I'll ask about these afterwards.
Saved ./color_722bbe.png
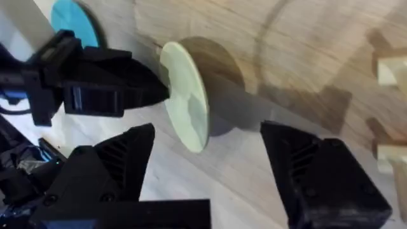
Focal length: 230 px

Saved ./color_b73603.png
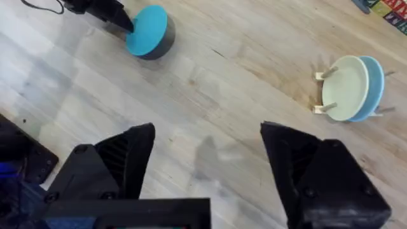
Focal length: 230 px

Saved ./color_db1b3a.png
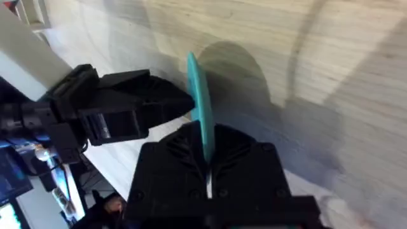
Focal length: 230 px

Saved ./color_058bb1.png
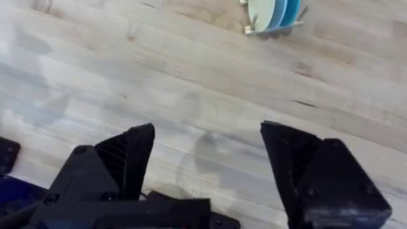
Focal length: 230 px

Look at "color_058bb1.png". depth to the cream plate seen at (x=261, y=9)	45.1 centimeters
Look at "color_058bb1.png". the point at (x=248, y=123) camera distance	49.7 centimeters
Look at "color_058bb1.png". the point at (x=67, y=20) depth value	51.8 centimeters
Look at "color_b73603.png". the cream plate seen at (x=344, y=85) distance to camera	40.6 centimeters
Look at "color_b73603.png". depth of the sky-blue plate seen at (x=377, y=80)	36.3 centimeters
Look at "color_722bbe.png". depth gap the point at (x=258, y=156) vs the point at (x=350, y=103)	6.7 centimeters
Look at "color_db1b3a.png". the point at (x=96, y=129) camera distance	20.6 centimeters
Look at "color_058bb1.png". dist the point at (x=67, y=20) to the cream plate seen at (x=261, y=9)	42.1 centimeters
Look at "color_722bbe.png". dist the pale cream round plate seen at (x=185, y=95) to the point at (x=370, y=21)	16.5 centimeters
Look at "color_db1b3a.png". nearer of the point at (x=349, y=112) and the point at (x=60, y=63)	the point at (x=349, y=112)
